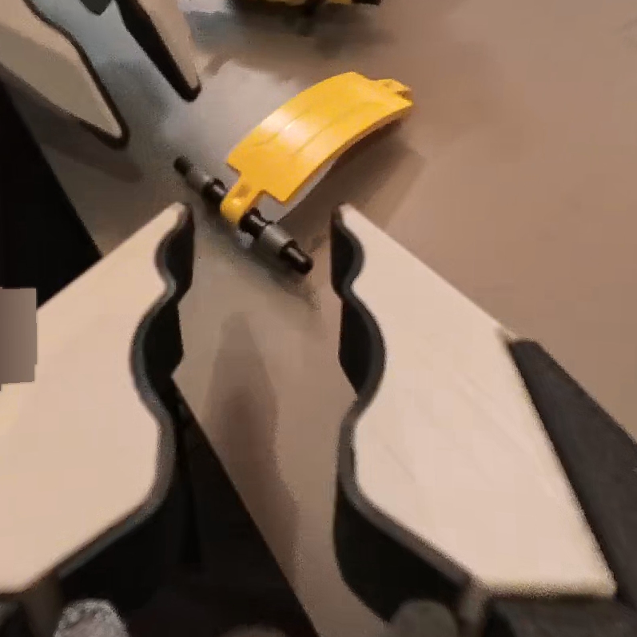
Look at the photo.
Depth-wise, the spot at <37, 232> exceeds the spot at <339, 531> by 0.267 metres.
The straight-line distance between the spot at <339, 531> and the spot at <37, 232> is 0.322 metres.
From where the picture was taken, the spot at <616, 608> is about 0.066 metres away.
